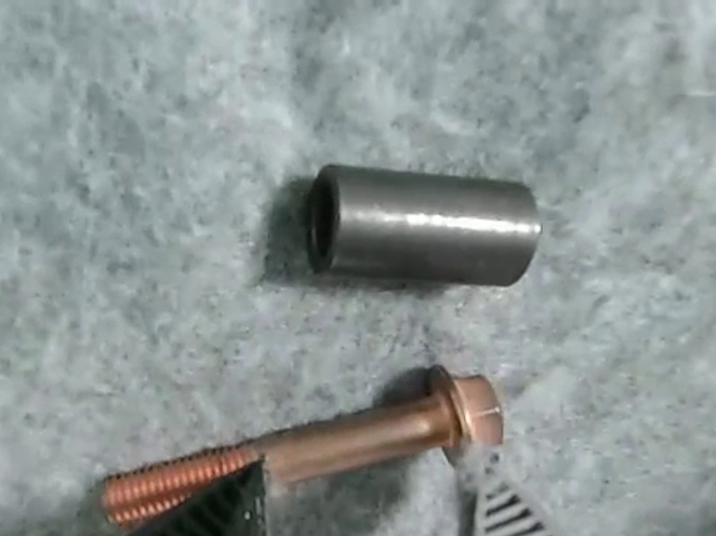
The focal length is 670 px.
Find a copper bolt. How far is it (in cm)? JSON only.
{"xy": [323, 441], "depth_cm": 11.8}
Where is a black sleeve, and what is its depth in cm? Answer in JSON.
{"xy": [423, 225], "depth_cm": 9.8}
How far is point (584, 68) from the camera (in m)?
0.10
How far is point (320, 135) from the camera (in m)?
0.10
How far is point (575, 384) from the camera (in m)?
0.13
